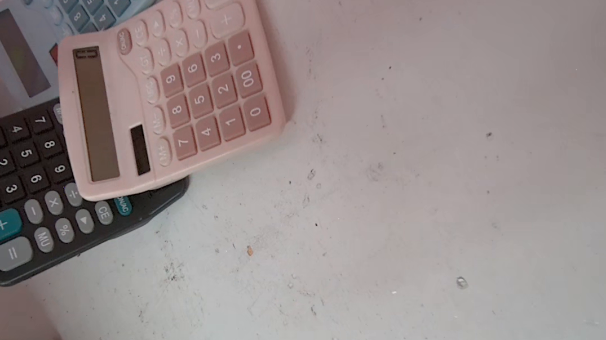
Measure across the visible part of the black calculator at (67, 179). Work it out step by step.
Physical span ≈ 12.0 cm
Opposite edges: (37, 105), (94, 245)
Apparent span = √((94 - 37)² + (245 - 105)²) = 151 px
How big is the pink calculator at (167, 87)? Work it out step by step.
Physical span ≈ 15.4 cm
Opposite edges: (64, 132), (267, 45)
Apparent span = √((267 - 64)² + (132 - 45)²) = 221 px
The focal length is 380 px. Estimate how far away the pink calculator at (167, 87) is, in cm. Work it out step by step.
Depth = focal length × physical span / apparent span = 380 × 15.4 / 221 = 26.5 cm
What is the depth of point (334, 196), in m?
0.235
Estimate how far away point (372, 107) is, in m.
0.225
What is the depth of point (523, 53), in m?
0.191
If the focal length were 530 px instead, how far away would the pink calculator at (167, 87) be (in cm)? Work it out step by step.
Depth = focal length × physical span / apparent span = 530 × 15.4 / 221 = 36.9 cm
